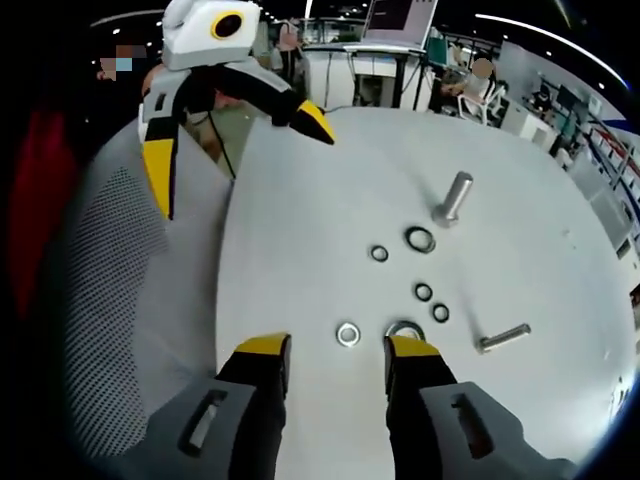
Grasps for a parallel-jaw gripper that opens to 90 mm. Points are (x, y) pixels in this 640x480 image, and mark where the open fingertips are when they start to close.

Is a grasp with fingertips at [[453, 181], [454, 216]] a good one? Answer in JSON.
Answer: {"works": true}

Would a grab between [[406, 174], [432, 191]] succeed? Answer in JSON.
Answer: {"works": false, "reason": "misses"}

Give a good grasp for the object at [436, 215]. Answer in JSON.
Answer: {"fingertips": [[431, 191], [477, 207]]}

